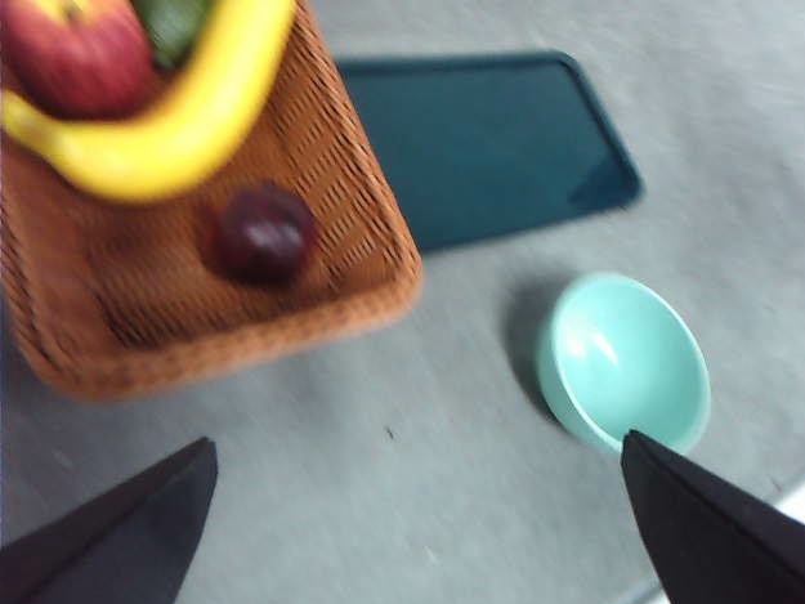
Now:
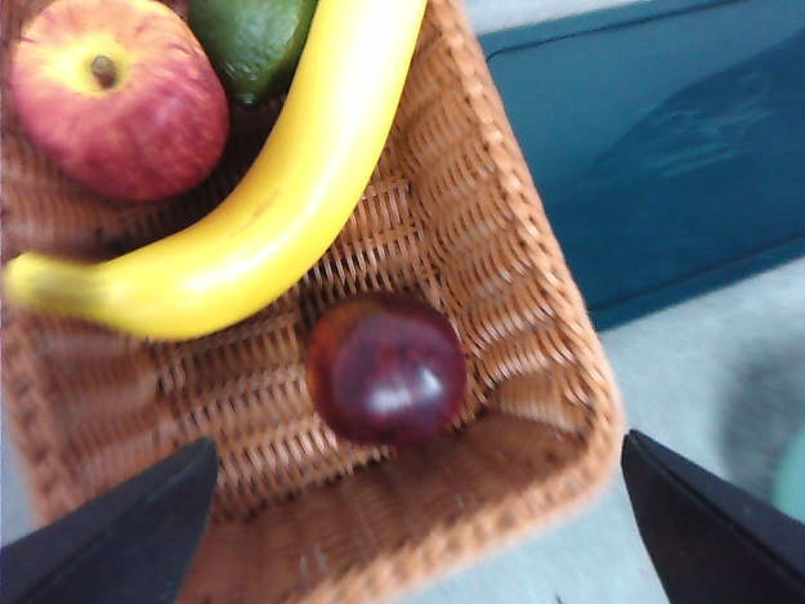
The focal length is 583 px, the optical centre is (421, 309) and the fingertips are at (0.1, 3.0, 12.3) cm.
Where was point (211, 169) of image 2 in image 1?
[135, 99]
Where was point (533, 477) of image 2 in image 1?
[357, 292]
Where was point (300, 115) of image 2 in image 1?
[200, 61]
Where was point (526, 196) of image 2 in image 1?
[358, 134]
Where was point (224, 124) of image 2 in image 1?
[148, 66]
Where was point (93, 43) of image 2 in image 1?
out of view
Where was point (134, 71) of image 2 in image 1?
[93, 15]
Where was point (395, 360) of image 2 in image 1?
[266, 210]
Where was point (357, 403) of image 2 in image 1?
[239, 234]
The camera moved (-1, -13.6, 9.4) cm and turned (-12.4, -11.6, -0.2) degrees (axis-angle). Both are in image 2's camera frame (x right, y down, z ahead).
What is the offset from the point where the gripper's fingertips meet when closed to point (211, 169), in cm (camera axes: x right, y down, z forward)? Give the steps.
Match in image 1: (135, 99)
Lens distortion: small
Corrected for the turn = (135, 99) rotated by (12.4, 11.6, 0.2) degrees = (250, -35)
Shift in y = -35 − 169 = -204 px
Pixels from centre = -35 − 309 = -344 px
Depth = (focal length × move down − pixels from centre × move ahead) ÷ shift = (583 × (-13.6) − (-344) × 9.4) ÷ (-204) = (-7928.8 − (-3233.6)) ÷ (-204) = -4695.2 ÷ (-204) = 23.0 cm
Right of the camera = (x − centre x) × depth ÷ focal length = (211 − 421) × 23.0 ÷ 583 = -8.3 cm
Down from the camera = (y − centre y) × depth ÷ focal length = (169 − 309) × 23.0 ÷ 583 = -5.5 cm
From the fingertips = (right, down, depth) − fingertips = (-8.3, -5.5, 23.0) − (0.1, 3.0, 12.3) = (-8.4, -8.5, 10.7) cm
Between the fingers? no
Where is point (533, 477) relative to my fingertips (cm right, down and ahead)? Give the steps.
Match in image 1: (357, 292)
Lens distortion: small
Corrected for the turn = (357, 292) rotated by (12.4, 11.6, 0.2) degrees = (476, 163)
Shift in y = 163 − 477 = -314 px
Pixels from centre = 163 − 309 = -146 px
Depth = (focal length × move down − pixels from centre × move ahead) ÷ shift = (583 × (-13.6) − (-146) × 9.4) ÷ (-314) = (-7928.8 − (-1372.4)) ÷ (-314) = -6556.4 ÷ (-314) = 20.9 cm
Right of the camera = (x − centre x) × depth ÷ focal length = (533 − 421) × 20.9 ÷ 583 = 4.0 cm
Down from the camera = (y − centre y) × depth ÷ focal length = (477 − 309) × 20.9 ÷ 583 = 6.0 cm
From the fingertips = (right, down, depth) − fingertips = (4.0, 6.0, 20.9) − (0.1, 3.0, 12.3) = (3.9, 3.0, 8.6) cm
Between the fingers? no
